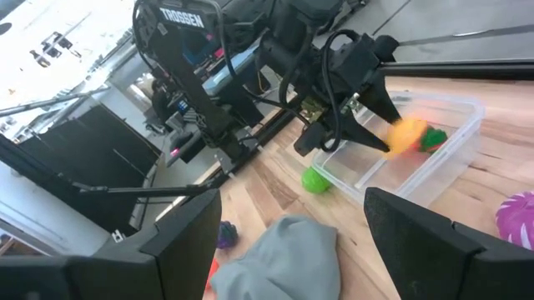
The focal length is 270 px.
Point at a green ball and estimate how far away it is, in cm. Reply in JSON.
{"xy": [315, 184], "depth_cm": 43.7}
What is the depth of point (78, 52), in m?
3.670
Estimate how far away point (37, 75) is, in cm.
352.5
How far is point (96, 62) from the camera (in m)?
3.807
